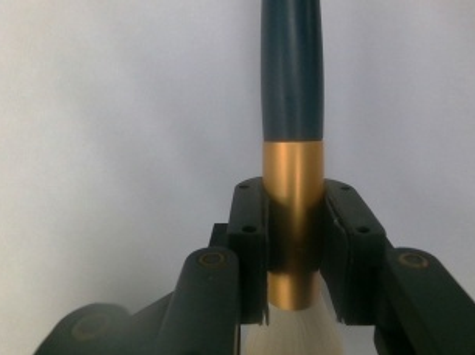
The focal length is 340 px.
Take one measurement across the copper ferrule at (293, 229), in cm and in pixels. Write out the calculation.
Physical size ≈ 4.3 cm
Opposite edges: (293, 143), (293, 309)
Apparent size = 309 − 143 = 166 px
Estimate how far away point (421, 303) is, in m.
0.06
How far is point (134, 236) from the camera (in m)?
0.14
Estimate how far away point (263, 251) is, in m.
0.07
